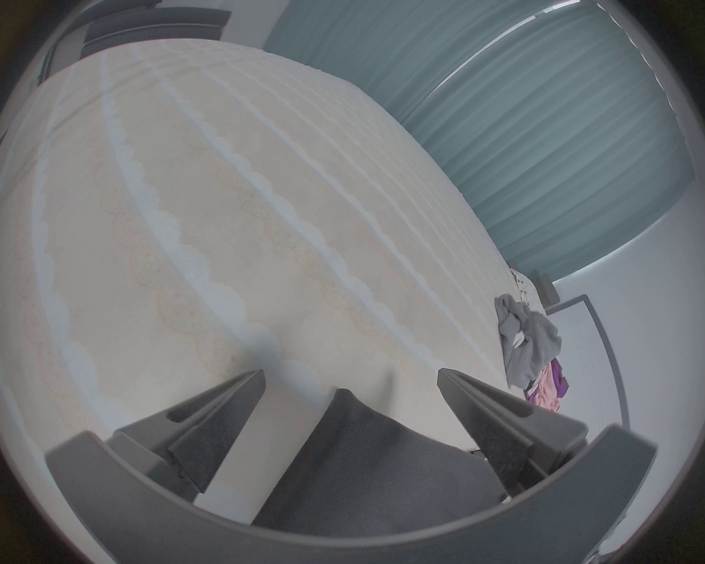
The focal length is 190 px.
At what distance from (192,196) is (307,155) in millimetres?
132

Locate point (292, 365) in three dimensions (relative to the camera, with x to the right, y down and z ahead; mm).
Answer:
(-32, 45, 95)

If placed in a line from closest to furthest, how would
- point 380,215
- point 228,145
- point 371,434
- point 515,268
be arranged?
1. point 371,434
2. point 228,145
3. point 380,215
4. point 515,268

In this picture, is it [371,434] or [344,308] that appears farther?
[344,308]

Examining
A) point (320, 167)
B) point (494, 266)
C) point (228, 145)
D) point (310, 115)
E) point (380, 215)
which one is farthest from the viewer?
point (494, 266)

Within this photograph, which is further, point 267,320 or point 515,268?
point 515,268

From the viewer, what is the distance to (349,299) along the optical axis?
0.137 m

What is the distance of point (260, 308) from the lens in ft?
0.321

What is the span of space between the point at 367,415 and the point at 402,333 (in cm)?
7.6

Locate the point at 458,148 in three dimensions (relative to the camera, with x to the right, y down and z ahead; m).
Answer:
(0.713, -0.890, 0.999)

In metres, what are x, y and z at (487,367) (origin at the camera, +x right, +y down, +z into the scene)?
(0.214, 0.132, 0.244)

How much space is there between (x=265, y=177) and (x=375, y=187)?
0.507 feet

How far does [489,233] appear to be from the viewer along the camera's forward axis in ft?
4.003

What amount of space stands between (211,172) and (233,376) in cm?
13.6

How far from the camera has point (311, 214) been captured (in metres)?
0.149

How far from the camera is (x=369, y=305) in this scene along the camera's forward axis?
0.480 feet

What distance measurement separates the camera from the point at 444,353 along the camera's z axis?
183 mm

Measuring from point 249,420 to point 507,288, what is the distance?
882mm

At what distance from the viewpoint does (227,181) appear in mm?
113

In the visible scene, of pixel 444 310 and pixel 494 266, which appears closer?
pixel 444 310

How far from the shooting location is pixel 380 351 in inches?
5.28

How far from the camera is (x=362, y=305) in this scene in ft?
0.467

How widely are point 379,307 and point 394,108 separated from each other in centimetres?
151.3
